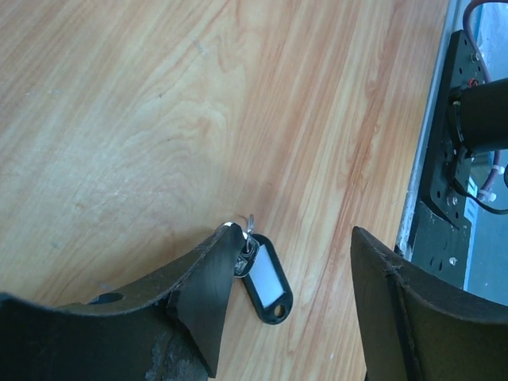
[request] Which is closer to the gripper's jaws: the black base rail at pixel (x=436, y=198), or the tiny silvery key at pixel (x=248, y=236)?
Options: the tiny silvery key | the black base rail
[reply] the tiny silvery key
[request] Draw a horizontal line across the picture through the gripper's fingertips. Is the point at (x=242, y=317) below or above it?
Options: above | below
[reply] below
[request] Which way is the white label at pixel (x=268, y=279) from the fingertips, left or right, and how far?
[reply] Left by 0.5 inches.
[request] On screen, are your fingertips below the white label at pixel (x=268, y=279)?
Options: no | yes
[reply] no
